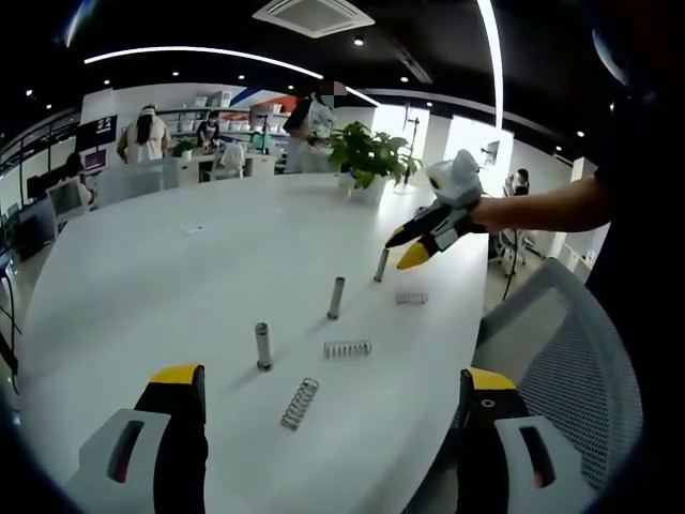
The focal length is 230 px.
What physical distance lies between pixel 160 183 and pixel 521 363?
133.0cm

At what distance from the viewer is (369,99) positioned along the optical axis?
15.393 feet

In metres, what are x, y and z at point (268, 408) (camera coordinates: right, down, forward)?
(-0.064, 0.129, 0.167)

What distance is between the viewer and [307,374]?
209mm

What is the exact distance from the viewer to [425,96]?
395.8 cm

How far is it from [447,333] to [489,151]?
11.380ft

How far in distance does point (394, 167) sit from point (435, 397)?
32.45 inches

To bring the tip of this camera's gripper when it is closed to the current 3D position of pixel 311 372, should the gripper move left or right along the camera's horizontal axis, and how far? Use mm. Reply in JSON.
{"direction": "left", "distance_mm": 32}

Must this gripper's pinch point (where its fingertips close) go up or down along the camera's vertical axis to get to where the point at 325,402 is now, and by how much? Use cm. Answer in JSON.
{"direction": "down", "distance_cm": 7.0}

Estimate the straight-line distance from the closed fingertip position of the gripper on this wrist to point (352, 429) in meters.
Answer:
0.098

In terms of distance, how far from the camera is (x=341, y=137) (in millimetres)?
846

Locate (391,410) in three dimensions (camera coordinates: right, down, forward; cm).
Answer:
(5.0, 14.0, 18.1)

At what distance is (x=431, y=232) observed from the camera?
1.025 ft

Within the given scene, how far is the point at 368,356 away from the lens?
242mm

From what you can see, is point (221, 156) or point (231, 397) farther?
point (221, 156)

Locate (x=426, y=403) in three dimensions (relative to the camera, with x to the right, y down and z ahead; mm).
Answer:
(90, 143, 190)

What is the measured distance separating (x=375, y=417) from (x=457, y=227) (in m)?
0.268

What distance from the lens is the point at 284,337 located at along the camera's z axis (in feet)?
0.807

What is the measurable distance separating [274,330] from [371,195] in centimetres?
75.6

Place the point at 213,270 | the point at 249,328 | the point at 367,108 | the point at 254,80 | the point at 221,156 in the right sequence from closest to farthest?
the point at 249,328 < the point at 213,270 < the point at 221,156 < the point at 254,80 < the point at 367,108

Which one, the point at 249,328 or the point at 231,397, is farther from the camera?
the point at 249,328

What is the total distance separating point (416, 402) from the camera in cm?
19.1

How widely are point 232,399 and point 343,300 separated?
8.06 inches

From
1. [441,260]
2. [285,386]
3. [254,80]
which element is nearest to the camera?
[285,386]

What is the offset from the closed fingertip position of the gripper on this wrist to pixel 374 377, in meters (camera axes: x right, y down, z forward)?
(0.033, 0.060, 0.100)

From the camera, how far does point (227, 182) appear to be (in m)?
0.972

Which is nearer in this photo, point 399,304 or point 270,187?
point 399,304
